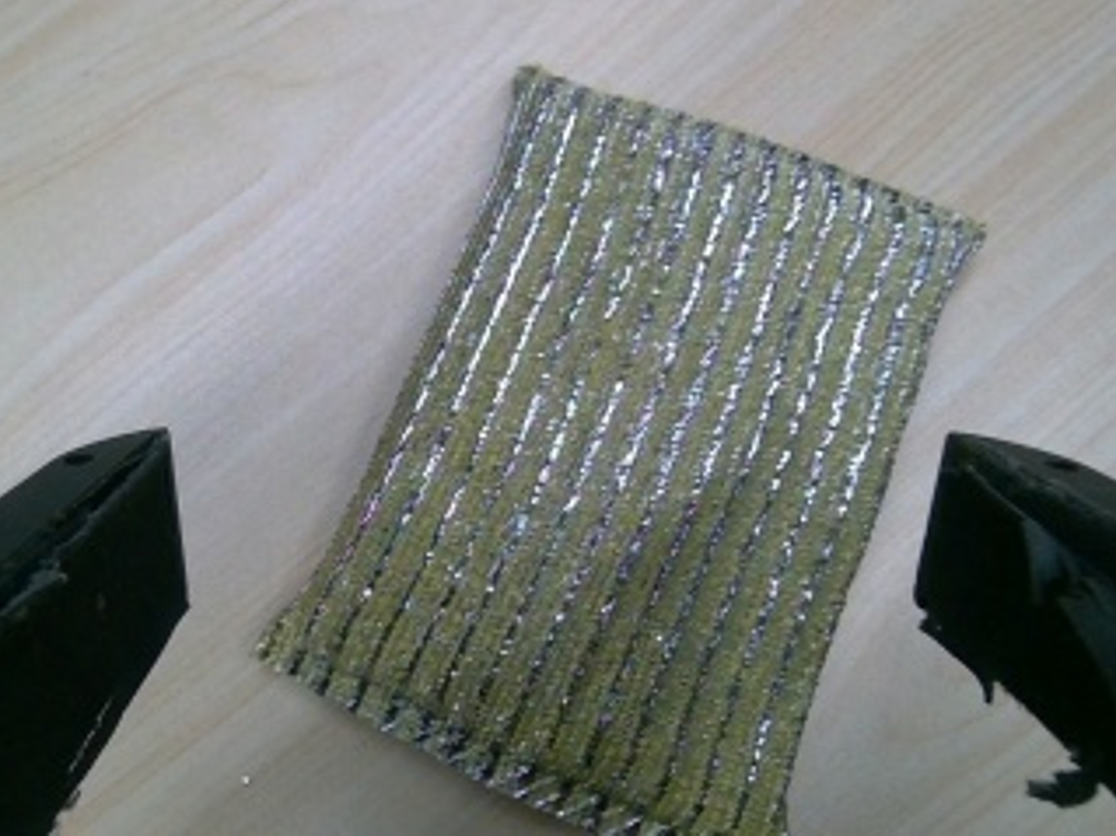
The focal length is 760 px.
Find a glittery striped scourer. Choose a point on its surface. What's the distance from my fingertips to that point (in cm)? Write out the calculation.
Where the fingertips would meet: at (544, 467), depth ~ 11.4 cm
Glittery striped scourer: at (564, 610), depth ~ 14.1 cm
Ahead = object depth - fingertip depth = 14.1 - 11.4 = 2.7 cm
Right of the fingertips ~ 0.6 cm
Down from the fingertips ~ 2.8 cm
Total distance = sqrt(ahead**2 + right**2 + down**2) = sqrt(2.7**2 + 0.6**2 + 2.8**2) = 3.9 cm
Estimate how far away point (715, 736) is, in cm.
13.7
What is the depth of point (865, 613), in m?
0.142
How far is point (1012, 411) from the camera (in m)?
0.147
